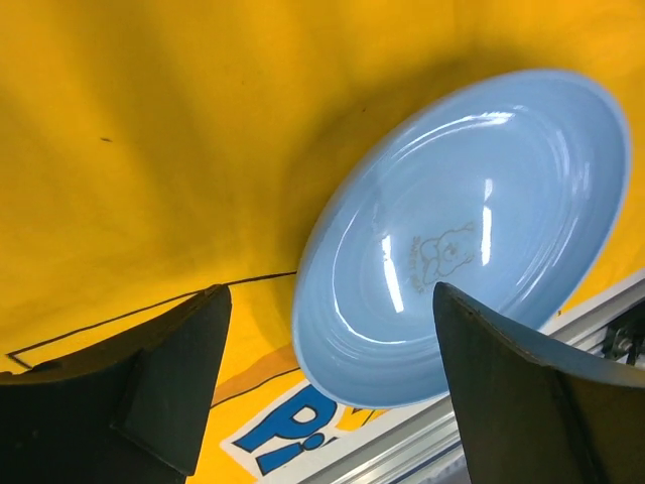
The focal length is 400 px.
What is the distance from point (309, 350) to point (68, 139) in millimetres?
135

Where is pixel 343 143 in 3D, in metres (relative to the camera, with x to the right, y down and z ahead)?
(0.006, -0.041, 0.165)

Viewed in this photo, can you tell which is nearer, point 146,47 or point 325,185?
point 146,47

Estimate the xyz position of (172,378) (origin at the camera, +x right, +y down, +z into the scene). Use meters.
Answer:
(-0.038, 0.034, 0.097)

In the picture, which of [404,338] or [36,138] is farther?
[404,338]

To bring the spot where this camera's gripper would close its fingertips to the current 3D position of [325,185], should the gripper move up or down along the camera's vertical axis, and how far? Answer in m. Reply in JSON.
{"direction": "up", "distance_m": 0.044}

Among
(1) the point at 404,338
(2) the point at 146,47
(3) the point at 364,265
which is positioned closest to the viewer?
(2) the point at 146,47

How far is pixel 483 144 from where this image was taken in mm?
188

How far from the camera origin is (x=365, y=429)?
30.2cm

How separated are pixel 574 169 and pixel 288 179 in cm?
16.9

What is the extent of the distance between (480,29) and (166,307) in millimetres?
178

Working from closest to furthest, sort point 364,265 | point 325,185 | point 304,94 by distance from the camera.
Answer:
point 304,94
point 325,185
point 364,265

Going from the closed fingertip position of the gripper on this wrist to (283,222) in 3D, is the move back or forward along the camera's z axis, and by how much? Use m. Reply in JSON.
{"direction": "forward", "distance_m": 0.024}

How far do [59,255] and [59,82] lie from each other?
62 mm

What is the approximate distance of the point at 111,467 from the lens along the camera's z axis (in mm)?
73

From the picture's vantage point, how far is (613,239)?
0.298m

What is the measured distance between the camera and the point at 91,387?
65 millimetres

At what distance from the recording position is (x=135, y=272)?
0.521 ft

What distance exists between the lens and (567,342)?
36.8 centimetres

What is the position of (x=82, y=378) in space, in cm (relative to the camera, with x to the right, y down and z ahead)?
(-4.0, 2.2, 6.4)

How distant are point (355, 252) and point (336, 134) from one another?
60mm

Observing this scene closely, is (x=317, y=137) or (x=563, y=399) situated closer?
(x=563, y=399)

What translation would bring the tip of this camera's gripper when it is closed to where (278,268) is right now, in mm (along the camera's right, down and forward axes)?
(-24, -7, 37)

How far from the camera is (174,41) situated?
123 millimetres

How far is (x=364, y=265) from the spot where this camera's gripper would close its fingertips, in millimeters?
56

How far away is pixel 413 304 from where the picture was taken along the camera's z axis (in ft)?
0.767

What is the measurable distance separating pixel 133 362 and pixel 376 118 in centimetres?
12.9
